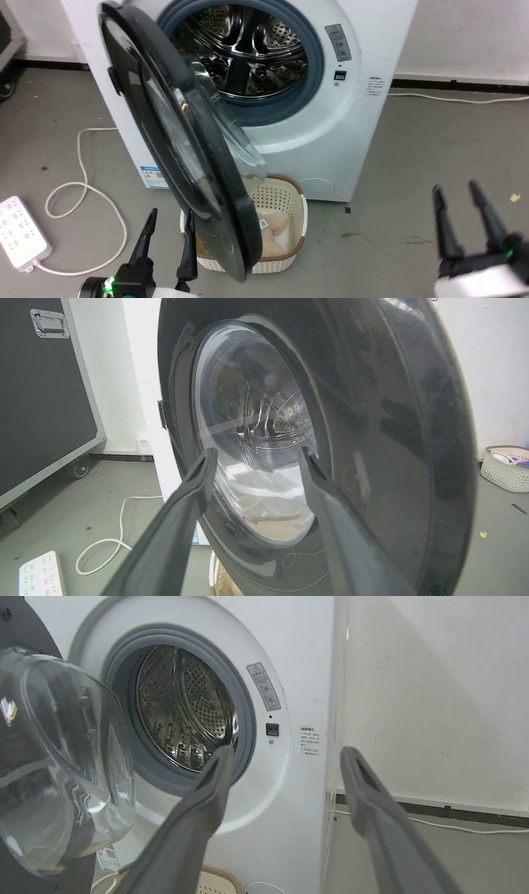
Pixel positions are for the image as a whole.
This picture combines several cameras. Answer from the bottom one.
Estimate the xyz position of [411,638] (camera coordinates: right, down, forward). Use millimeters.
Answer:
(449, -325, 779)

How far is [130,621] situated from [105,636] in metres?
0.07

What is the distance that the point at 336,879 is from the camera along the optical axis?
0.75 meters

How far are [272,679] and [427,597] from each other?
2.075 ft

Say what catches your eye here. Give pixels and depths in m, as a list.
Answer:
- machine [303,654]: 0.383 m

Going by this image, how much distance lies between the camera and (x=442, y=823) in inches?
36.17

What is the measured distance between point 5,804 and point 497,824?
1.26 m

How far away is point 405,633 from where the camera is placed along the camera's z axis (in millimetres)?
780

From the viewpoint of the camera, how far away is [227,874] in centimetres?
59.4

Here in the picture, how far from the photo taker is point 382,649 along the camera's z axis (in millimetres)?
817

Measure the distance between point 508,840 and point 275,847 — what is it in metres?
0.84

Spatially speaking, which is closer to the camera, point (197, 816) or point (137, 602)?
point (197, 816)

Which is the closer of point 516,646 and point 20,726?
point 20,726

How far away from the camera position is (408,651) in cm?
79.5

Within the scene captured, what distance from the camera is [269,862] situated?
1.823 ft

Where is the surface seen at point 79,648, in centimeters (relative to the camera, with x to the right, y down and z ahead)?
(-36.6, -19.2, 53.9)

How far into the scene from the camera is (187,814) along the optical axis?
0.08 metres

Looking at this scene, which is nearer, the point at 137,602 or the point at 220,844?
the point at 137,602
